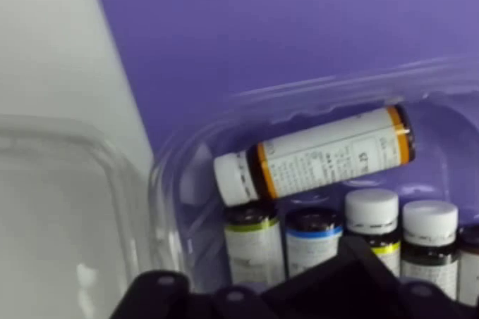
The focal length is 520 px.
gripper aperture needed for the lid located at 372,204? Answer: 0.021 meters
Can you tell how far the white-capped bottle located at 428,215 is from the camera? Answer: 0.210 meters
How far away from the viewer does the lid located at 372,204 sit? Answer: 0.207 meters
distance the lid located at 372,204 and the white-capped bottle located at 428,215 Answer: 0.024 meters
